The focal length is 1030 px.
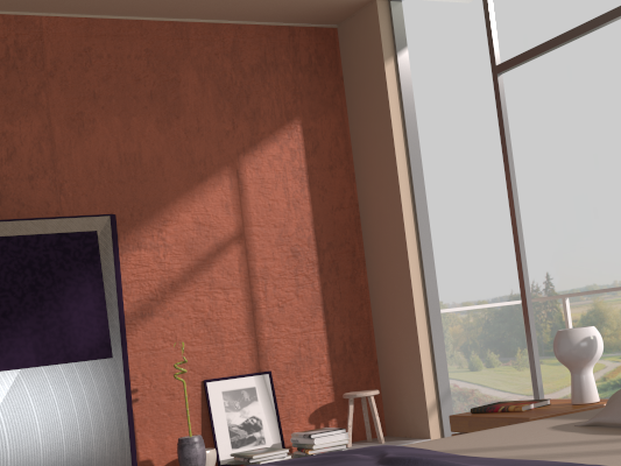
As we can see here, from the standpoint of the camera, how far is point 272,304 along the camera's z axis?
6.82 meters

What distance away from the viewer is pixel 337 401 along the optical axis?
6918mm

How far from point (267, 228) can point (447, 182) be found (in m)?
17.1

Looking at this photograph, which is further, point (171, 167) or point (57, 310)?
point (171, 167)

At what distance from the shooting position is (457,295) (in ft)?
76.7

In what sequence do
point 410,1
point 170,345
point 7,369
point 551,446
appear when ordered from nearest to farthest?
1. point 551,446
2. point 7,369
3. point 170,345
4. point 410,1

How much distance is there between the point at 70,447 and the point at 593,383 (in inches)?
113

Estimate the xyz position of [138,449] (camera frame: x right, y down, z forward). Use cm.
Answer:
(-104, 131, 632)

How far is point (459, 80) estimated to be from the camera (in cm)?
2370

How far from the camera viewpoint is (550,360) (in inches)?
896

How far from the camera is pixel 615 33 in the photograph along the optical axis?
75.1 feet

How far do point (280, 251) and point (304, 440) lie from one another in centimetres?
130

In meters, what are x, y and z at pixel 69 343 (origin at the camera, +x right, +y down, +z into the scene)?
(-1.33, 0.61, 5.80)

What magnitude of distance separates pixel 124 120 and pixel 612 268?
17.9 meters

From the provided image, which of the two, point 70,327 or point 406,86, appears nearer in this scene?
point 70,327

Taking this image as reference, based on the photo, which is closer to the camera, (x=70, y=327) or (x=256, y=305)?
(x=70, y=327)

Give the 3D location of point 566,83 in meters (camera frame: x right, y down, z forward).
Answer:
(5.78, -3.38, 23.10)

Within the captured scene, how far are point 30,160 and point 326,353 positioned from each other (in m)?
2.25

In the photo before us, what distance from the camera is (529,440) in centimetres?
347

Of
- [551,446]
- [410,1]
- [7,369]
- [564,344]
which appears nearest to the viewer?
[551,446]

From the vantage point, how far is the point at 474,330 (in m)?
23.2

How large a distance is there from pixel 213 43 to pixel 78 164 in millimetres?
1239

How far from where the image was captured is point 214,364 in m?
6.60
